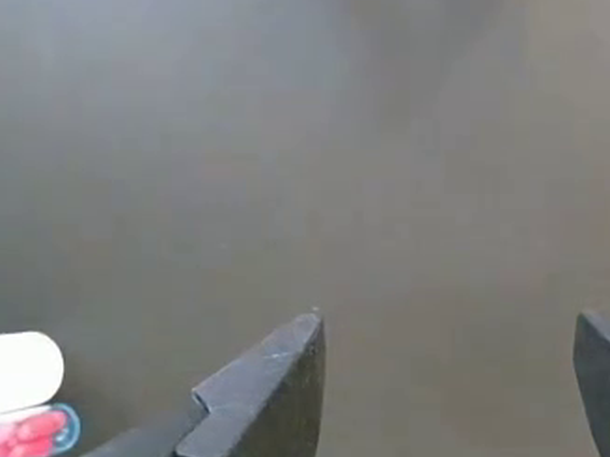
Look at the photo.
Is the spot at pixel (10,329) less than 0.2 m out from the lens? no
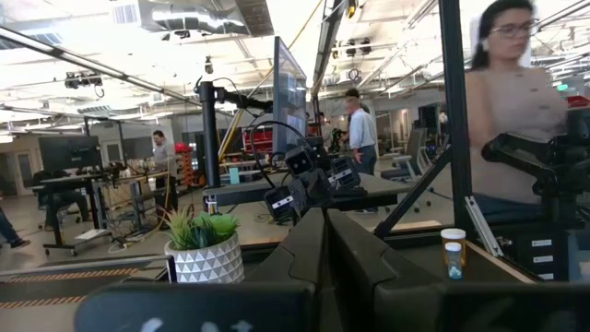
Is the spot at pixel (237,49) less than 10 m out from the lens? yes
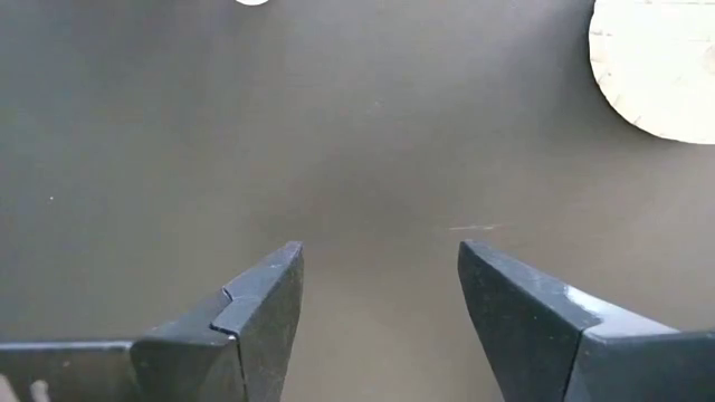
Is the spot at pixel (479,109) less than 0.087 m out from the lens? no
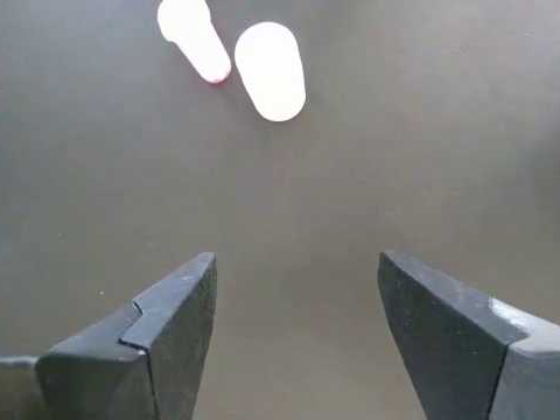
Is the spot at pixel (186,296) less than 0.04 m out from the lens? no
